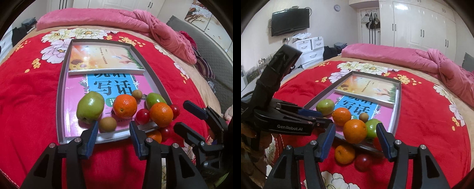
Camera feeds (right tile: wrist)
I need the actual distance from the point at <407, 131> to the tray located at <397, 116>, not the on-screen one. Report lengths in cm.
4.5cm
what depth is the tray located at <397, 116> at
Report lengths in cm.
19.6cm
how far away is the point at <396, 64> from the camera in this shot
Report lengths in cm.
61.0cm
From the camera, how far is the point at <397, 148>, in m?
0.067m
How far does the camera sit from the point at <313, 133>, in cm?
18.7cm
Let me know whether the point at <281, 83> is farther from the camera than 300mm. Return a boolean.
true
